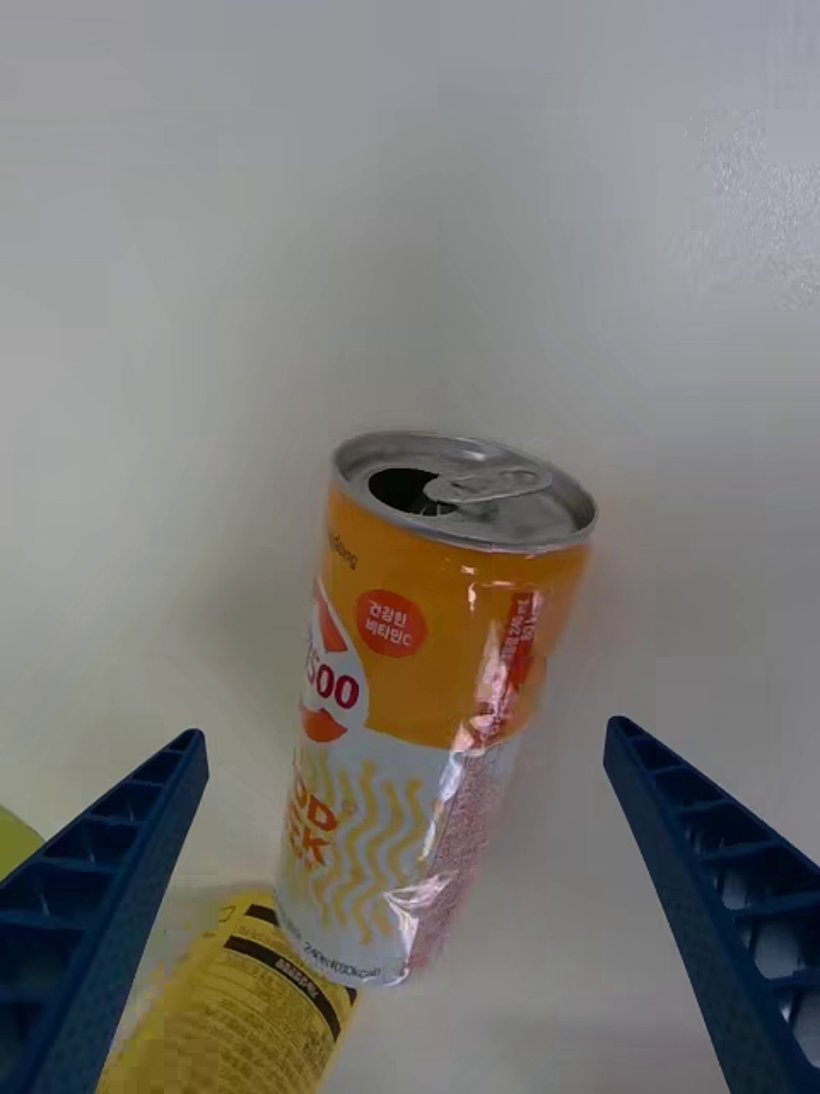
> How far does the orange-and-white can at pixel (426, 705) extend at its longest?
14 cm.
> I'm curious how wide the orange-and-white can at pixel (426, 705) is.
4 cm.
